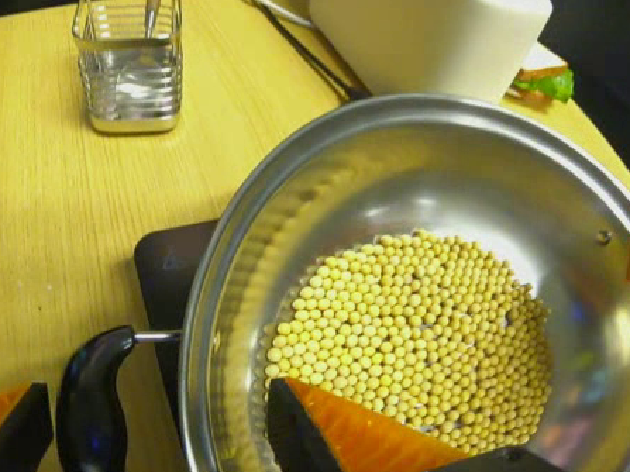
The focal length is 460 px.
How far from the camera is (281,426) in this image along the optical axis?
13.8 centimetres

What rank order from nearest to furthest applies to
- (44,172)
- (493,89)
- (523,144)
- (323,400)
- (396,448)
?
(396,448) → (323,400) → (523,144) → (44,172) → (493,89)

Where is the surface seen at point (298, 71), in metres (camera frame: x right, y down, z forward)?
(-0.009, -0.181, 0.418)

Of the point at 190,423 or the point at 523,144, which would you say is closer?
the point at 190,423

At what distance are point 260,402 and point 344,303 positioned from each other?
2.77 inches

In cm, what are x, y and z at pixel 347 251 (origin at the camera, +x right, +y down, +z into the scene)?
(1.8, 0.9, 24.0)

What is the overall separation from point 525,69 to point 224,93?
341mm

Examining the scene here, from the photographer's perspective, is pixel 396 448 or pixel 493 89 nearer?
pixel 396 448

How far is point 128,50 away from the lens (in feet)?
0.851

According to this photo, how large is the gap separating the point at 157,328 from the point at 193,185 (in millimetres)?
147

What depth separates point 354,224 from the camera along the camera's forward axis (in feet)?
0.790

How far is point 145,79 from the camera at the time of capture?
0.282 m

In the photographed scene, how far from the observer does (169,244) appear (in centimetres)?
22.3

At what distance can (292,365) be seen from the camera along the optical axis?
203 millimetres

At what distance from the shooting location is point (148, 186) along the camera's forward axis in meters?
0.304

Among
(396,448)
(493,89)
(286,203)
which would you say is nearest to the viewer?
(396,448)

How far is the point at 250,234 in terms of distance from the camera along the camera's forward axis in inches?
6.61

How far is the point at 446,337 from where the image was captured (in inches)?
9.23

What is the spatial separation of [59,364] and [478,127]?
0.273 m

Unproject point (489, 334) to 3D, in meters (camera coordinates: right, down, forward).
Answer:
(0.104, 0.064, 0.242)

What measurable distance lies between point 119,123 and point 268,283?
0.202m

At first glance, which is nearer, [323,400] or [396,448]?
[396,448]

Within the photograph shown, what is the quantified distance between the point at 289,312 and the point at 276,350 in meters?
0.022
